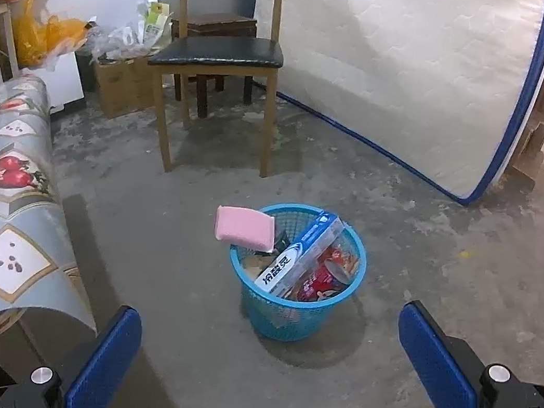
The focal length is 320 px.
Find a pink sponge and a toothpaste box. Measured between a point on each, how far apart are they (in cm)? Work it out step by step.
Pink sponge: at (244, 227), depth ~ 57.8 cm
Toothpaste box: at (305, 253), depth ~ 58.2 cm
Gap in the image plane ~ 12.1 cm
Depth gap = 58.2 - 57.8 = 0.4 cm
Straight-line distance = sqrt(gap in the image plane**2 + depth gap**2) = sqrt(12.1**2 + 0.4**2) = 12.1 cm
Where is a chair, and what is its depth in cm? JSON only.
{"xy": [220, 58], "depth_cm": 82.2}
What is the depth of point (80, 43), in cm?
138.1
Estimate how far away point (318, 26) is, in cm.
128.4
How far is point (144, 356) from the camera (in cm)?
60.7
